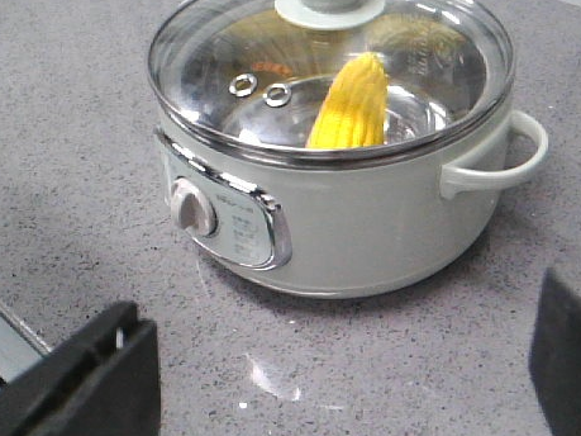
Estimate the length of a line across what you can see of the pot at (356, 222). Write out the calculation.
Real size ≈ 23.6 cm
Edge pixels: (165, 193), (513, 57)
Size in the image = √((513 - 165)² + (193 - 57)²) = 374 px
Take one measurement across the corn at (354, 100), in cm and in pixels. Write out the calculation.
Real size ≈ 4.4 cm
Edge pixels: (326, 98), (385, 104)
Size in the image = √((385 - 326)² + (104 - 98)²) = 59 px
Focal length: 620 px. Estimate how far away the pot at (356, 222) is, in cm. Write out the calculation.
Distance = focal length × real size / size in the image = 620 × 23.6 / 374 = 39.1 cm
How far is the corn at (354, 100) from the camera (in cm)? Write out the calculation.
Distance = focal length × real size / size in the image = 620 × 4.4 / 59 = 46.2 cm
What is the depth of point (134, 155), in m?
0.557
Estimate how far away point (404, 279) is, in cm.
40.0
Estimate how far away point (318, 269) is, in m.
0.382
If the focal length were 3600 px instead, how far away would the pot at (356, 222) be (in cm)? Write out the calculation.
Distance = focal length × real size / size in the image = 3600 × 23.6 / 374 = 227.2 cm
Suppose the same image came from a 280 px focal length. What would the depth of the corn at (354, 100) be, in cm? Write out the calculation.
Distance = focal length × real size / size in the image = 280 × 4.4 / 59 = 20.9 cm
